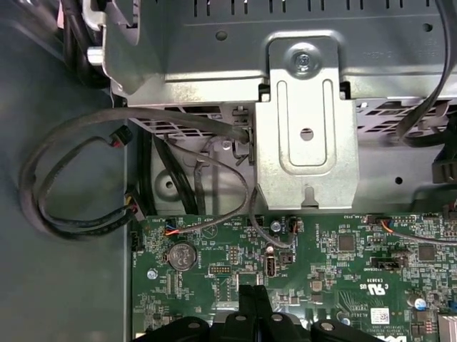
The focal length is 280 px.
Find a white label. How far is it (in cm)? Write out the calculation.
Position in the image: (380, 315)
Edges: (370, 315), (389, 315)
Size in the image = 389 − 370 = 19 px
Actual size ≈ 1.3 cm
Distance from the camera = focal length × actual size / size in the image = 280 × 1.3 / 19 = 19.2 cm
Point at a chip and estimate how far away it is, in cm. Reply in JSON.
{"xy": [346, 242], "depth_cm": 20.9}
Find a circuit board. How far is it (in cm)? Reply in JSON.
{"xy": [348, 272], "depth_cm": 20.8}
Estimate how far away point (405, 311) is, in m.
0.20
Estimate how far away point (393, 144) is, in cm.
22.4
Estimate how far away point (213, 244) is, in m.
0.21
